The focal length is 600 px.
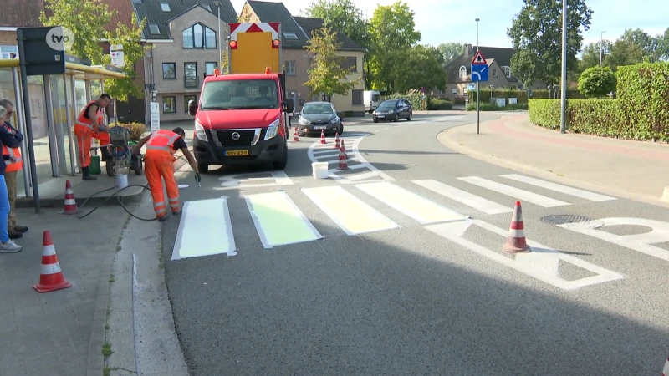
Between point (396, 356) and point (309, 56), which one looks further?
point (309, 56)

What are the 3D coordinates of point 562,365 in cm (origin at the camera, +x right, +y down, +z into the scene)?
(155, 121, 408)

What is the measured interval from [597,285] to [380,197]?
5.03 metres

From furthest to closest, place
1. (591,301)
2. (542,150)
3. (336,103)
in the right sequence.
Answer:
(336,103), (542,150), (591,301)

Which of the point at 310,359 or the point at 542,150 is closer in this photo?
the point at 310,359

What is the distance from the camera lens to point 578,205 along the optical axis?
31.2ft

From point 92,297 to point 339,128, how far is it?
21307 millimetres

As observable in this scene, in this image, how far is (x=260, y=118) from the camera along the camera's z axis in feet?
44.4

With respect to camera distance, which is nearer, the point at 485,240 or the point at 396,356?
the point at 396,356

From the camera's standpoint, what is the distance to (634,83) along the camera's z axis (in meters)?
19.7

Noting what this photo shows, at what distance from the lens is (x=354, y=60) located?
5966 centimetres

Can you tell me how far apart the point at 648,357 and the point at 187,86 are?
4946 centimetres

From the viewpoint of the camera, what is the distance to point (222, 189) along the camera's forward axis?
11867 mm

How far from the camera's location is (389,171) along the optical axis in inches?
536

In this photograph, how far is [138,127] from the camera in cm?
2156

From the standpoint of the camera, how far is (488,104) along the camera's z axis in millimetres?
65938

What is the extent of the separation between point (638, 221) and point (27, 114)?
359 inches

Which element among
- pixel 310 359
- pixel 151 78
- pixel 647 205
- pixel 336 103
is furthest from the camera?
pixel 336 103

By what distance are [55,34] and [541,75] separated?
235 ft

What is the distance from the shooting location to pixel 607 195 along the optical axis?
10.5 m

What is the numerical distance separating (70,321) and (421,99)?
207 ft

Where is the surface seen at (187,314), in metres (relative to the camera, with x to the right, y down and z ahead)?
(-1.28, 1.10, 5.21)

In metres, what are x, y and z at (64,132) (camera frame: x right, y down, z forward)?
(-5.73, -1.18, 12.72)
